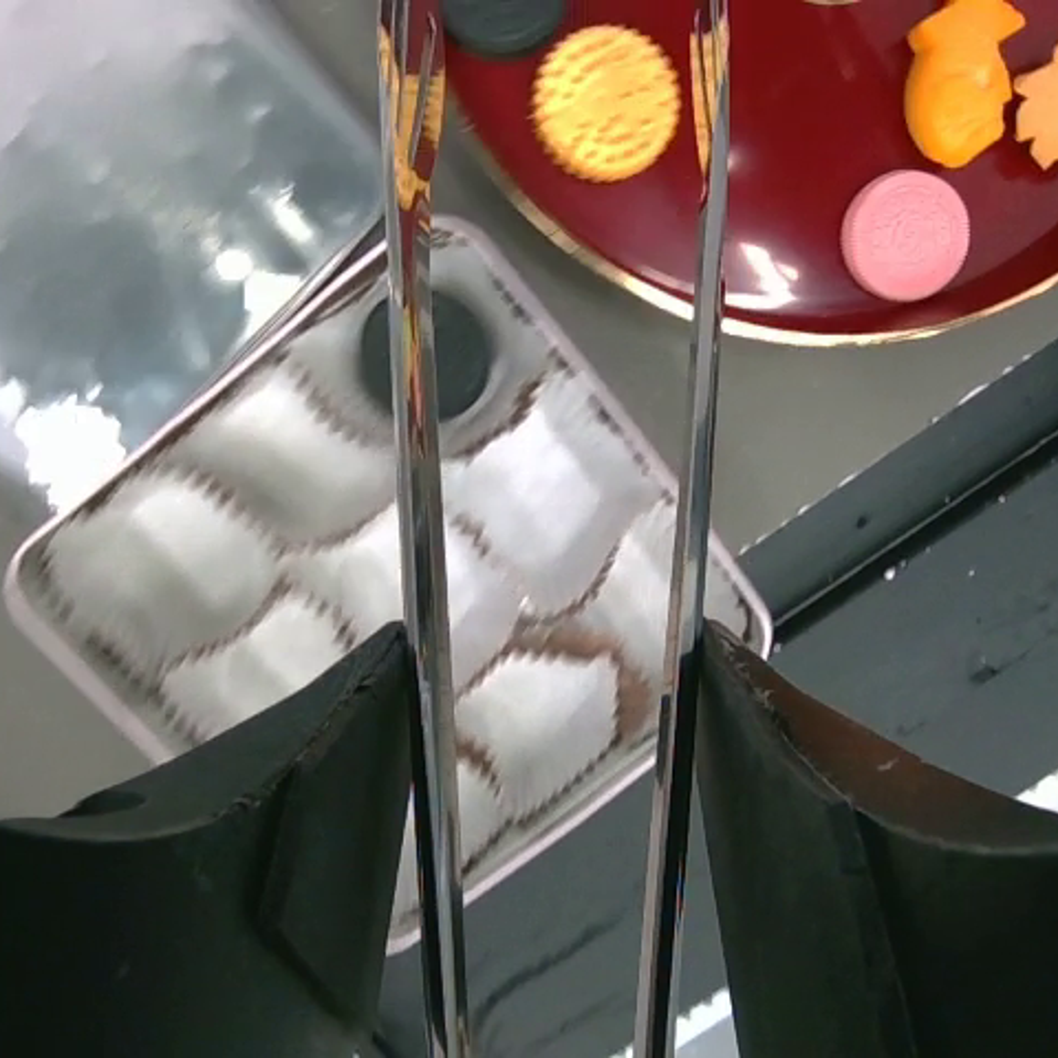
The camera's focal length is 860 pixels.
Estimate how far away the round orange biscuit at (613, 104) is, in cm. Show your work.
Actual size: about 4.9 cm
Edges: (532, 104), (677, 104)
Size in the image = 677 - 532 = 145 px
Depth = focal length * actual size / size in the image = 860 * 4.9 / 145 = 29.1 cm
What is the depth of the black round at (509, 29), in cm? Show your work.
Actual size: about 3.5 cm
Edges: (448, 29), (556, 29)
Size in the image = 556 - 448 = 108 px
Depth = focal length * actual size / size in the image = 860 * 3.5 / 108 = 27.9 cm
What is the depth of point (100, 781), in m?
0.332
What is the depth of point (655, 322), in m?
0.314
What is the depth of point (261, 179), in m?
0.294
